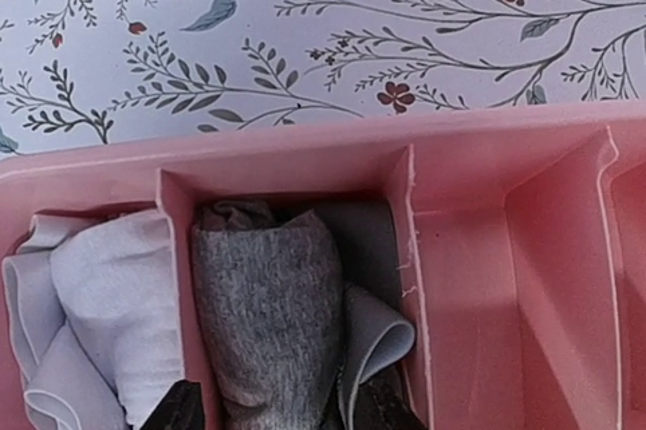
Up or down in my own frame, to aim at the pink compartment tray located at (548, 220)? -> Up
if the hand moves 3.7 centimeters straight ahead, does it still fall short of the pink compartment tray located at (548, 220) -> Yep
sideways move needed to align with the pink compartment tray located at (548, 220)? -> 9 centimeters right
